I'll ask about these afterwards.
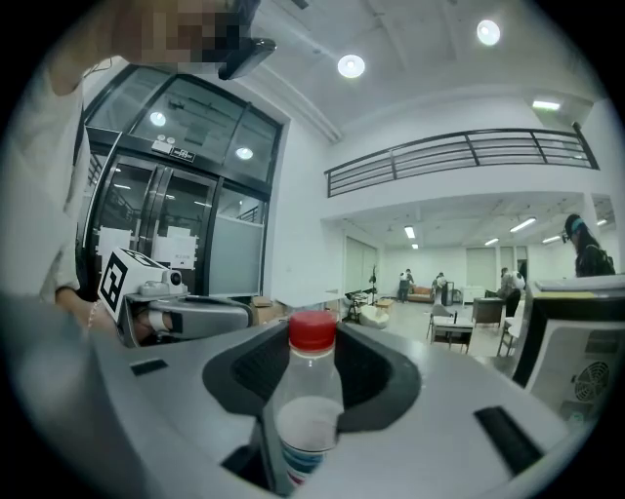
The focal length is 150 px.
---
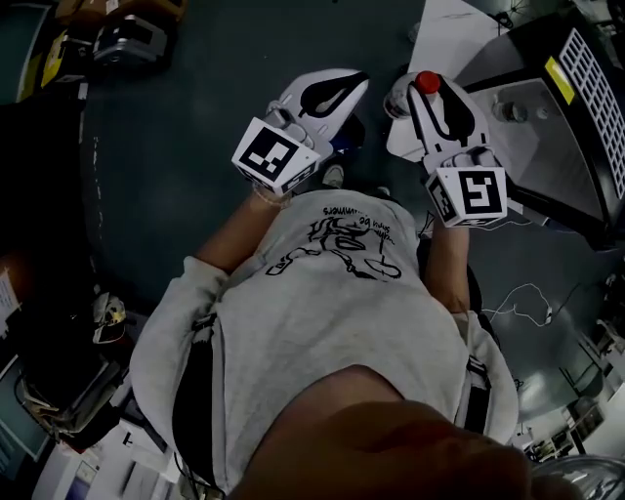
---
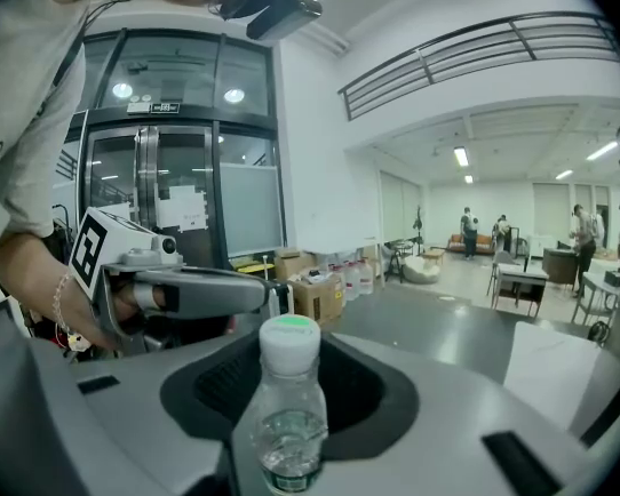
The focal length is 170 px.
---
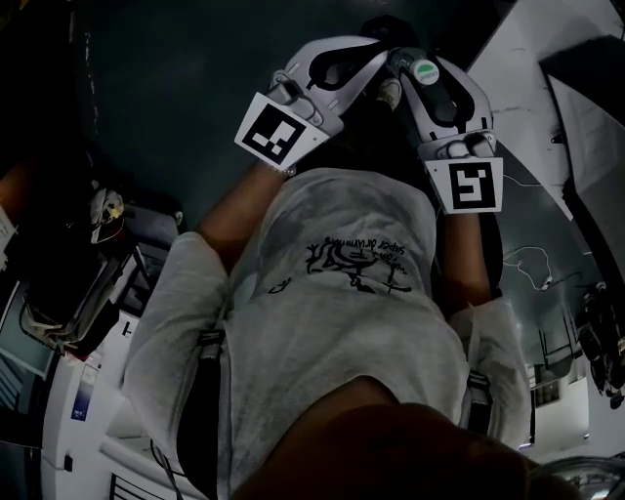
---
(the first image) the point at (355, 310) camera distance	3.9 m
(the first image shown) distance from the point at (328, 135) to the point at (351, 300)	4.7 m
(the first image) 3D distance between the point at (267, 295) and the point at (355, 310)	2.6 m
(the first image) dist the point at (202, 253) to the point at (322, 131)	4.1 m
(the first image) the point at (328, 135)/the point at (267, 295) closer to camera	the point at (267, 295)
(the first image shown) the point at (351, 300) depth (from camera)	4.0 m
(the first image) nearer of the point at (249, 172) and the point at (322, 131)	the point at (249, 172)
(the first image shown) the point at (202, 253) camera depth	1.8 m
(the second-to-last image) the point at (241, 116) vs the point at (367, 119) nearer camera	the point at (241, 116)
